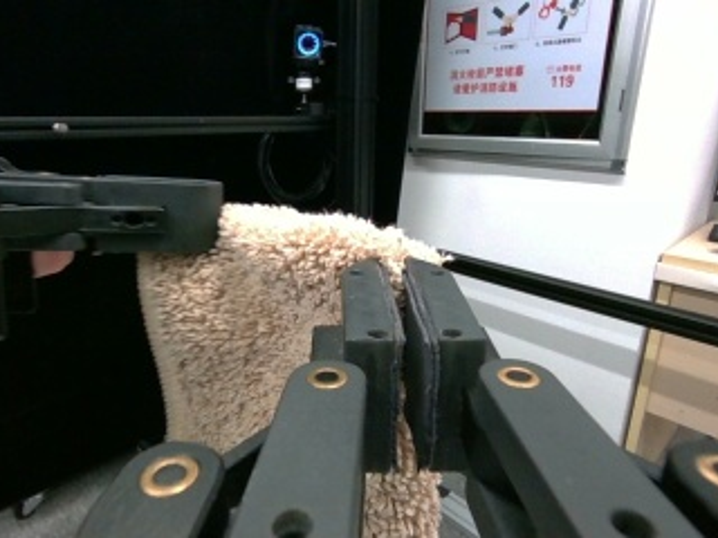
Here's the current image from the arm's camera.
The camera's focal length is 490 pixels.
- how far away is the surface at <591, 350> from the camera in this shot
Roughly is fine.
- 1.28 meters
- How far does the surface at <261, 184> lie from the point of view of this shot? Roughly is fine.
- 1.34 meters
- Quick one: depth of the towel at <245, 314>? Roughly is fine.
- 0.16 meters
